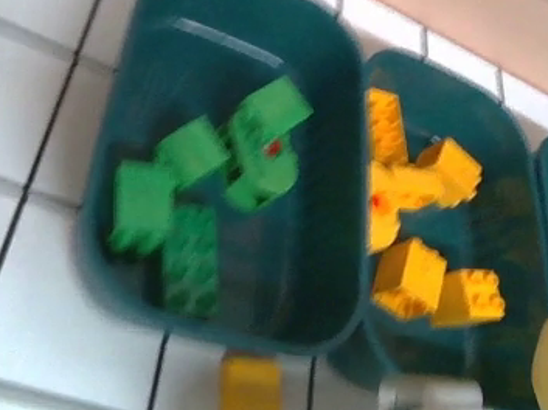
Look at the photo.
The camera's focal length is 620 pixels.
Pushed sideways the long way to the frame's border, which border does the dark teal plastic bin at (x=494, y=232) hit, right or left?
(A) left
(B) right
(A)
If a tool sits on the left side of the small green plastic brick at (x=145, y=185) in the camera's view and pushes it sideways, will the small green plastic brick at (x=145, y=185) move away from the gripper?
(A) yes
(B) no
(B)
